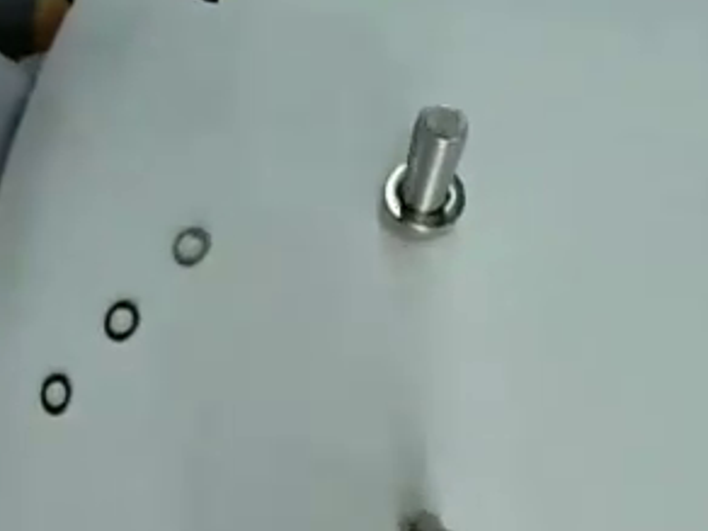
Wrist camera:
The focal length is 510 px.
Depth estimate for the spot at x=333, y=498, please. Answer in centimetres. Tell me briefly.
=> I'd say 18.4 cm.
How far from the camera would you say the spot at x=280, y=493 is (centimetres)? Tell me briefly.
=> That's 18.4 cm.
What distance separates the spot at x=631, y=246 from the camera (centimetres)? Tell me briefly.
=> I'd estimate 23.1 cm.
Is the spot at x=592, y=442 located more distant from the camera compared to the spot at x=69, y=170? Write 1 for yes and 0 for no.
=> 0
